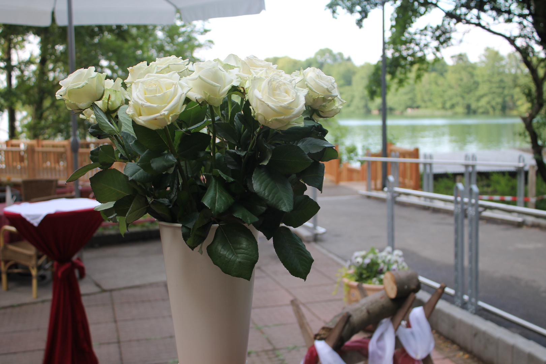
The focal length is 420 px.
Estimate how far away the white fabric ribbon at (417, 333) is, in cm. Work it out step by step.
Edge pixels: (409, 313), (425, 357)
True size ≈ 25.4 cm
Size in pixels = √((425 − 409)² + (357 − 313)²) = 47 px
Depth = focal length × true size / size in pixels = 420 × 25.4 / 47 = 227.0 cm
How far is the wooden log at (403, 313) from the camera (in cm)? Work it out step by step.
Edge pixels: (414, 293), (393, 326)
True size ≈ 22.7 cm
Size in pixels = √((414 − 393)² + (326 − 293)²) = 39 px
Depth = focal length × true size / size in pixels = 420 × 22.7 / 39 = 244.5 cm
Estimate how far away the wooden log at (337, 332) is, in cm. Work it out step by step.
Edge pixels: (347, 312), (330, 346)
True size ≈ 19.5 cm
Size in pixels = √((347 − 330)² + (346 − 312)²) = 38 px
Depth = focal length × true size / size in pixels = 420 × 19.5 / 38 = 215.5 cm
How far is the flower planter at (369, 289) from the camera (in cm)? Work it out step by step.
Edge pixels: (342, 280), (384, 288)
True size ≈ 33.9 cm
Size in pixels = √((384 − 342)² + (288 − 280)²) = 43 px
Depth = focal length × true size / size in pixels = 420 × 33.9 / 43 = 331.1 cm
